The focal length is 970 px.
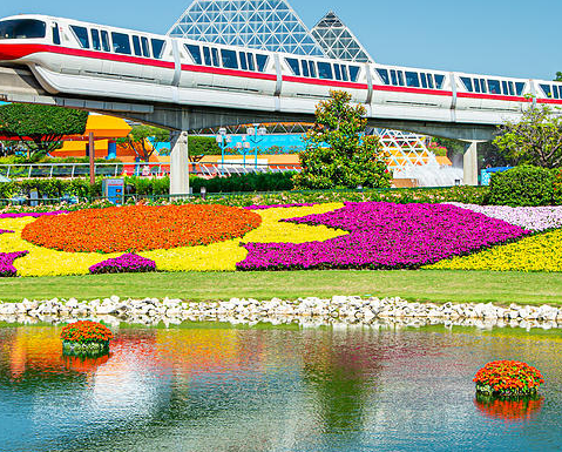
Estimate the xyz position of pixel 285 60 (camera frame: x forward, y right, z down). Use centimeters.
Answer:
(5892, 29, -1006)

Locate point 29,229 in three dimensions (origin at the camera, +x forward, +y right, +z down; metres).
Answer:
(34.89, -8.80, 0.10)

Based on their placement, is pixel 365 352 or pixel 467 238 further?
pixel 467 238

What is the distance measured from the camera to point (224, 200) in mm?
42425

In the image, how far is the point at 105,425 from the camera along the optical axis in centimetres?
1566

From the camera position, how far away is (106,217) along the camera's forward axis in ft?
116

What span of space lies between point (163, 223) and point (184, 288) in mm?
7262

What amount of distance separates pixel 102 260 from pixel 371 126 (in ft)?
122

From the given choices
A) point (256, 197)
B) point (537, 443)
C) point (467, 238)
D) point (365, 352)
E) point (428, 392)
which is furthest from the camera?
point (256, 197)

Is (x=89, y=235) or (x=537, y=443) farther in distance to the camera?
(x=89, y=235)

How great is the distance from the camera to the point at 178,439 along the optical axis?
1480cm

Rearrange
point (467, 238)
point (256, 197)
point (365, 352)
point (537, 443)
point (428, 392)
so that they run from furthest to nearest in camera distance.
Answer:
point (256, 197) → point (467, 238) → point (365, 352) → point (428, 392) → point (537, 443)

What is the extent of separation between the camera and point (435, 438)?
14.5 metres

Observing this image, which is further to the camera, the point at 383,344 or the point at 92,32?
the point at 92,32

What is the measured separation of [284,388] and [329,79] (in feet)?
149

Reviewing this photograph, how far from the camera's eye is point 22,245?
33438 millimetres

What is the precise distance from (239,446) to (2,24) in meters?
36.7

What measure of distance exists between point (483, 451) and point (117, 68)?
1527 inches

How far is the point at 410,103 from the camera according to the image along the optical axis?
220 ft

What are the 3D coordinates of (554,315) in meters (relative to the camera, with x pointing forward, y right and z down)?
(23.58, 6.66, 2.17)

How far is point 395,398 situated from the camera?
55.0ft

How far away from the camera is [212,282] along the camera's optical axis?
2860cm

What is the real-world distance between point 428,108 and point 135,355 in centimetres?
5031
